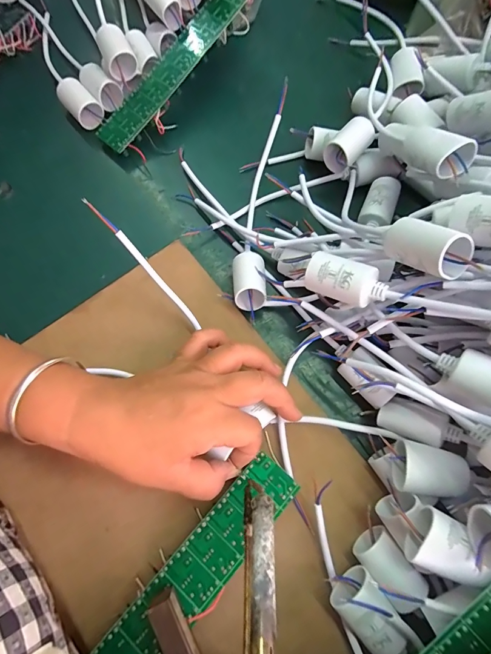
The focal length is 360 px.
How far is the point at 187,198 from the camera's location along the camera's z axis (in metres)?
0.343

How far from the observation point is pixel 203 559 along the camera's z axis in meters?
0.241

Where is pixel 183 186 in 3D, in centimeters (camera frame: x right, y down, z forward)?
(-6.0, -13.7, 34.6)

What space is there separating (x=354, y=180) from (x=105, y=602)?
391 mm

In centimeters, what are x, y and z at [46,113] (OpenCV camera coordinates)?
(-20.7, -22.2, 37.0)

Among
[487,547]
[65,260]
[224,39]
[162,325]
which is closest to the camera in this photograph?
[487,547]

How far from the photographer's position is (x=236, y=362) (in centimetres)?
24.7

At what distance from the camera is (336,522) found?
0.257 m

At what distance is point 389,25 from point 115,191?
0.326 metres

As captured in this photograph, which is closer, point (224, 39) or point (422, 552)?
point (422, 552)

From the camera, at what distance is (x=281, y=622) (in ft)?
0.798

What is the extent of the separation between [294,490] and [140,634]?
133 mm

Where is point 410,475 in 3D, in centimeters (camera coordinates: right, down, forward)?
(10.7, 9.7, 23.1)

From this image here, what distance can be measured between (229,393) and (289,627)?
0.547 ft

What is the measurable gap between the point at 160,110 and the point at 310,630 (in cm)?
45.0

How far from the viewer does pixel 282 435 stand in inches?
10.72

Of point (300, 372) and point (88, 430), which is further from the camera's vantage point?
point (300, 372)

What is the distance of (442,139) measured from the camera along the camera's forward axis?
0.802ft

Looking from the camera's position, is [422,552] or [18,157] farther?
[18,157]

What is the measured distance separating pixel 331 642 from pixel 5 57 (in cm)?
62.1

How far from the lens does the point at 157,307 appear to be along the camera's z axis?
1.002 feet

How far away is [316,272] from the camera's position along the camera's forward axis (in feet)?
0.785

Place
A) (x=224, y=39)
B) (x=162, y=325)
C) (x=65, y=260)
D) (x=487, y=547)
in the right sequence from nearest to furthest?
1. (x=487, y=547)
2. (x=162, y=325)
3. (x=224, y=39)
4. (x=65, y=260)
